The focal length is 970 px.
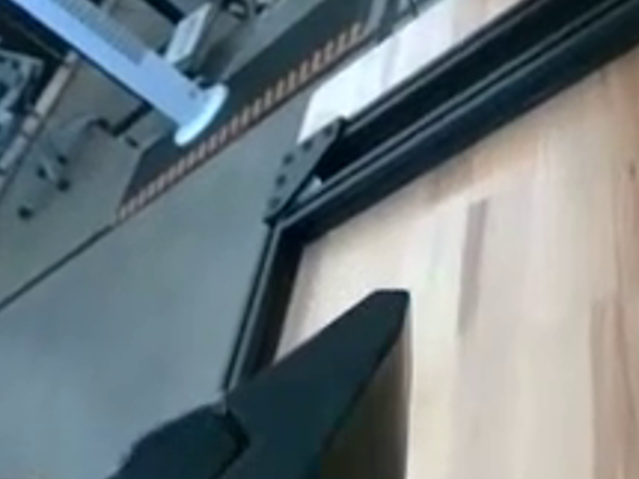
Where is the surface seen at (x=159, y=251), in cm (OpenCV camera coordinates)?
(-45.2, 2.9, 293.2)

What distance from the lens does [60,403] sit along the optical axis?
2.810 m

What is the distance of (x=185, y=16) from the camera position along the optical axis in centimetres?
375.6

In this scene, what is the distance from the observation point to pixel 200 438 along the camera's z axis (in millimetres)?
74

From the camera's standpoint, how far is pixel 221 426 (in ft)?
0.247

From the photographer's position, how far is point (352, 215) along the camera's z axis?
0.561 meters

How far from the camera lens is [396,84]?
0.574 meters

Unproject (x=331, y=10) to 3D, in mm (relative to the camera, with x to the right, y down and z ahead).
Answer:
(46, -728, 3046)

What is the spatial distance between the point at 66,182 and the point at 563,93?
3.954m

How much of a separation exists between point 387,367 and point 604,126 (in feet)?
1.179

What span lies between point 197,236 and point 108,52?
0.888 metres

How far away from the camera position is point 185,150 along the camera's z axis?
333.4cm

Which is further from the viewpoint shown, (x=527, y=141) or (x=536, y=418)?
(x=527, y=141)

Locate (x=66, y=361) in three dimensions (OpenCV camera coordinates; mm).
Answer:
(-710, 344, 2963)

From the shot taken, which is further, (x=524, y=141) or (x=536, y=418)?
(x=524, y=141)

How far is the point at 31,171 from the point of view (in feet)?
14.525

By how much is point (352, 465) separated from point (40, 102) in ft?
14.670

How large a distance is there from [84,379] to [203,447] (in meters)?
2.802

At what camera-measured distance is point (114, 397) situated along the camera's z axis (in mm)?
2554

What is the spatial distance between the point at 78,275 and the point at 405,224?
2990mm
